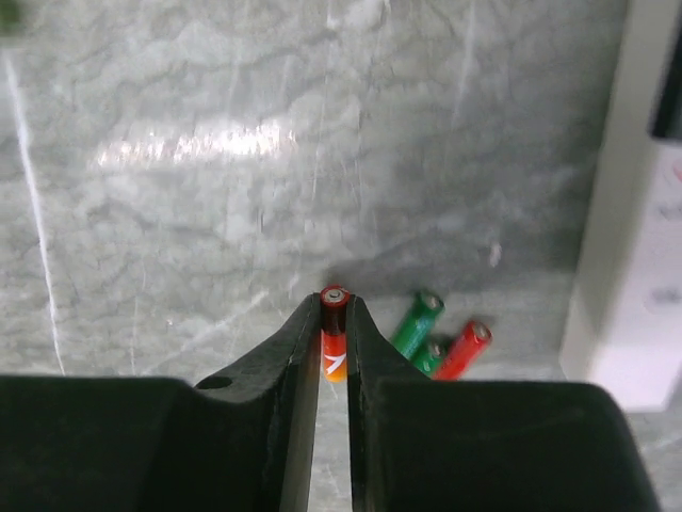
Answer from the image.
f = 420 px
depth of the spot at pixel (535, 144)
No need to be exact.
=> 12 centimeters
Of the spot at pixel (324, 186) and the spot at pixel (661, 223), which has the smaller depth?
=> the spot at pixel (661, 223)
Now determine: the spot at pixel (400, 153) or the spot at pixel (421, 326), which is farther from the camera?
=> the spot at pixel (421, 326)
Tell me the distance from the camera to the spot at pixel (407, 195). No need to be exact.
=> 13 centimeters
